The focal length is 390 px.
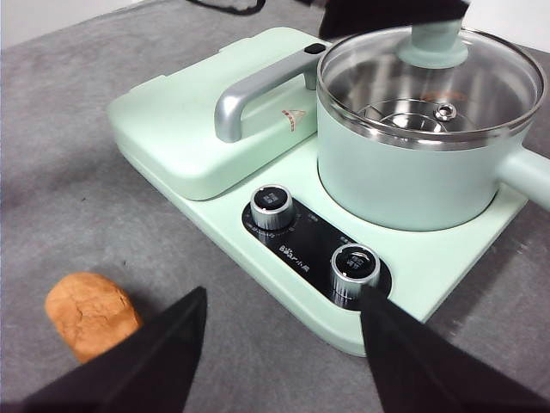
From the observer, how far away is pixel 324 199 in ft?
1.08

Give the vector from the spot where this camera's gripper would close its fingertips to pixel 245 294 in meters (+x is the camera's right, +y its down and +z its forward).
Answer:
(-0.032, 0.047, 0.210)

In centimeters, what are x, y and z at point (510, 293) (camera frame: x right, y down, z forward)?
(18.7, 7.3, 31.9)

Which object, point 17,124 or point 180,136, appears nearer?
point 180,136

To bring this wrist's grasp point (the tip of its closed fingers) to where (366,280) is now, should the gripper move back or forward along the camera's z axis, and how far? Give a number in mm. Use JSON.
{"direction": "forward", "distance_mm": 129}

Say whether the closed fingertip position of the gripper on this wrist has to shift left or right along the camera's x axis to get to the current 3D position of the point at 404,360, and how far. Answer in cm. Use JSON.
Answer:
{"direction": "right", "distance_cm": 2.6}

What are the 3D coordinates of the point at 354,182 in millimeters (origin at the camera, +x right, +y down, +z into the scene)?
(55, -17, 291)

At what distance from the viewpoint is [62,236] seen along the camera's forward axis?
39.2 centimetres

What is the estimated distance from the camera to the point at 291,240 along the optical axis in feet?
0.98

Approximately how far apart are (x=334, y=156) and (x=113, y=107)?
9.21 inches

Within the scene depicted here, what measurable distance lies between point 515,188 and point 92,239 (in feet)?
1.21

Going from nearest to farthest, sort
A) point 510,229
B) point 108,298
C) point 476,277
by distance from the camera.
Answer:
point 108,298
point 476,277
point 510,229

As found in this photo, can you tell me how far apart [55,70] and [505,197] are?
2.240 feet

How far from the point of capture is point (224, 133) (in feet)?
1.08

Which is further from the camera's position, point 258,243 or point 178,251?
point 178,251

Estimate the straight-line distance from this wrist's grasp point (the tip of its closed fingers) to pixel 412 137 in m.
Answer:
0.16

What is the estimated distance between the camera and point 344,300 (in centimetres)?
26.1

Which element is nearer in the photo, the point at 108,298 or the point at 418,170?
the point at 418,170

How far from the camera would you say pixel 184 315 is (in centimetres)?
10.0

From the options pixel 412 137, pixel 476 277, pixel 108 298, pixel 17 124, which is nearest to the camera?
pixel 412 137

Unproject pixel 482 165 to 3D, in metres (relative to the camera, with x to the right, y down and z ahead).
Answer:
(0.130, -0.026, 0.253)

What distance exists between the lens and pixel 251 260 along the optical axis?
0.29 metres

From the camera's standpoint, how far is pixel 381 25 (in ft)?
0.81

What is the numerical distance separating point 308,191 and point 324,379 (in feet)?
0.49

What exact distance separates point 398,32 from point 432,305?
8.43 inches

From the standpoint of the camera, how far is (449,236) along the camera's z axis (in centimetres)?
29.4

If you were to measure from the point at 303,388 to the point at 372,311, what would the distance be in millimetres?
203
